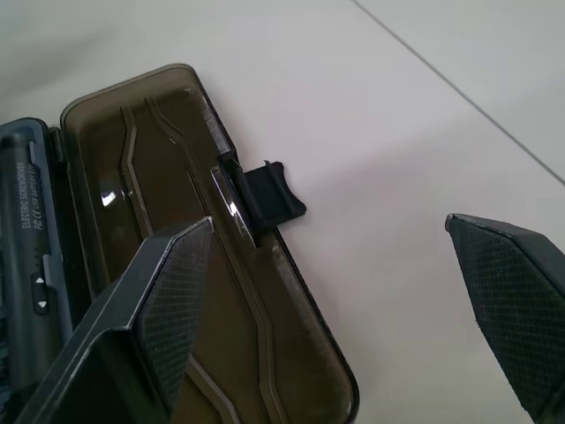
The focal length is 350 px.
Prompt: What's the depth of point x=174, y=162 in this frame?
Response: Looks like 0.192 m.

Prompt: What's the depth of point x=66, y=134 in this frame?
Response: Looks like 0.204 m.

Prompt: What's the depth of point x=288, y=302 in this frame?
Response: Looks like 0.149 m.

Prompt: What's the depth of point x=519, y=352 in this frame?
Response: Looks like 0.070 m.

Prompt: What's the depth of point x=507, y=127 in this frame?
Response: Looks like 0.195 m.

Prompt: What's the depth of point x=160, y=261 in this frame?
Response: Looks like 0.069 m.

